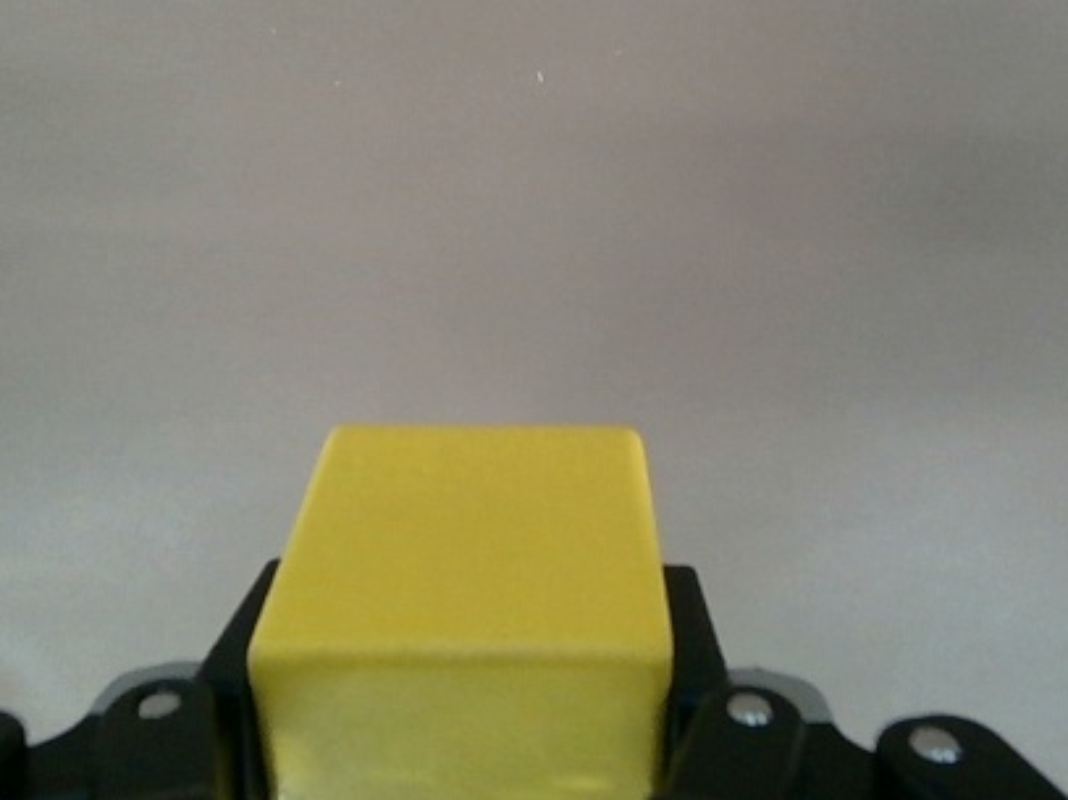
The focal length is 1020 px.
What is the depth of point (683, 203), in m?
0.498
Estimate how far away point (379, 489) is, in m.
0.144
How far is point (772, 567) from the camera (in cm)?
63.9
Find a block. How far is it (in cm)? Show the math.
Location: (471, 641)
Opposite edges: (250, 650), (673, 650)
Apparent size = 673 - 250 = 423 px
True size ≈ 4.8 cm
Distance from the camera = focal length * true size / apparent size = 1020 * 4.8 / 423 = 11.6 cm
